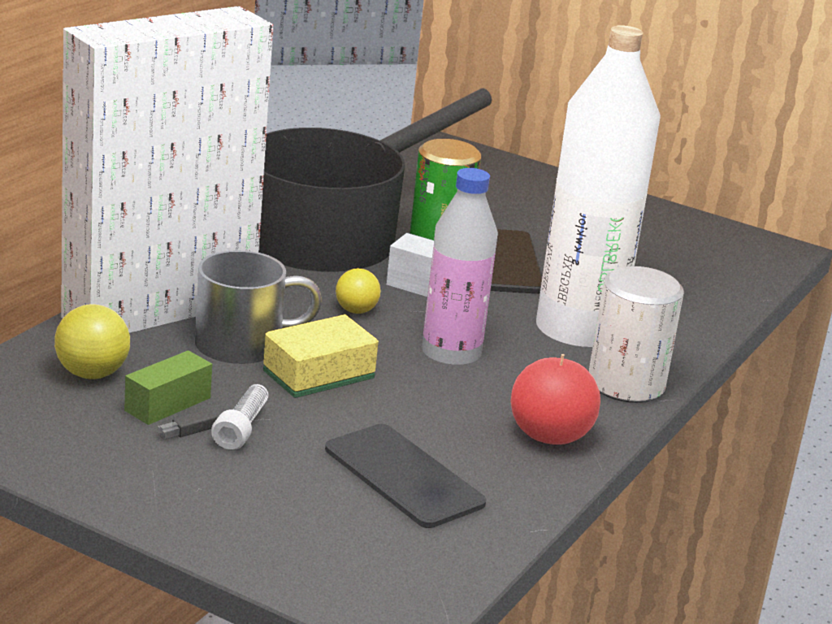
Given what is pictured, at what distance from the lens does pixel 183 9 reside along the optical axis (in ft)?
7.05

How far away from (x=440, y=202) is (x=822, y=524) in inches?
62.51

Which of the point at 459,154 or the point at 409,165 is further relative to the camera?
the point at 409,165

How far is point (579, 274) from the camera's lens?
65.54 inches

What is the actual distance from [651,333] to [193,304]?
0.44 meters

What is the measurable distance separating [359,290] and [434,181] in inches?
6.71

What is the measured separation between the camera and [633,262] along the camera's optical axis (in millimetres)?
1685

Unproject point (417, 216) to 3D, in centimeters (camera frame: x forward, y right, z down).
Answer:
(181.8, 0.1, -10.1)

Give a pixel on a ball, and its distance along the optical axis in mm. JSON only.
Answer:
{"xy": [357, 291], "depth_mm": 1685}

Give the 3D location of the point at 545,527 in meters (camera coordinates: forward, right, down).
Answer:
(1.405, 0.106, 0.177)

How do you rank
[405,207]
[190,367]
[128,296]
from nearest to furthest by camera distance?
[190,367] < [128,296] < [405,207]

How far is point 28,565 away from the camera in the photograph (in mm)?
2231

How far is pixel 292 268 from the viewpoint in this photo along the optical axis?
1789mm

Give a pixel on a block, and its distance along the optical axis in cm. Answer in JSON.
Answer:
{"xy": [167, 387], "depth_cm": 148.6}

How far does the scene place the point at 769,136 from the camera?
196.5 centimetres

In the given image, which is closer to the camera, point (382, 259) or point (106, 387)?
point (106, 387)

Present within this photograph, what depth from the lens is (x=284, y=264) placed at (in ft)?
5.88

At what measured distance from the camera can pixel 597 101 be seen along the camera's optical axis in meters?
1.60

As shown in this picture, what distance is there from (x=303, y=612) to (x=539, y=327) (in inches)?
21.15
